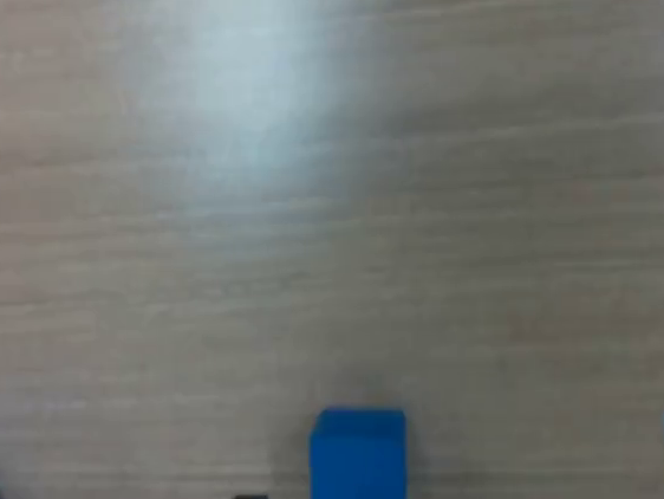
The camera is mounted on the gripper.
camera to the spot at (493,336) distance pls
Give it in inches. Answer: Roughly 8.5 in.
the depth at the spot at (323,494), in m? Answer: Roughly 0.199 m.
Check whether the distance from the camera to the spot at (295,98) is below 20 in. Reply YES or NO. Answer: YES.
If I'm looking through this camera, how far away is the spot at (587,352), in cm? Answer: Roughly 21.3 cm.
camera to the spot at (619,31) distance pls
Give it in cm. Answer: Roughly 20.7 cm.
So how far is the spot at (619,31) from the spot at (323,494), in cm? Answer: Roughly 15.4 cm.
